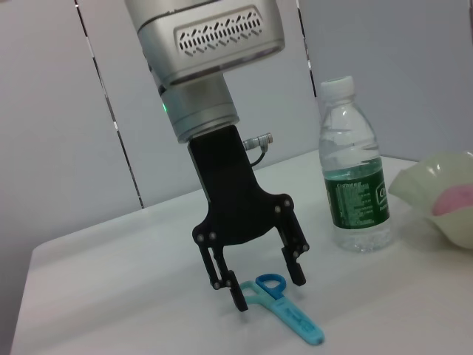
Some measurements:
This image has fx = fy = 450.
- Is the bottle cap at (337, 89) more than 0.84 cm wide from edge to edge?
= Yes
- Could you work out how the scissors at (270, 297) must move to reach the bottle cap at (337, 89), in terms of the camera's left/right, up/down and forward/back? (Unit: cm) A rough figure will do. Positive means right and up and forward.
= +7, +20, +2
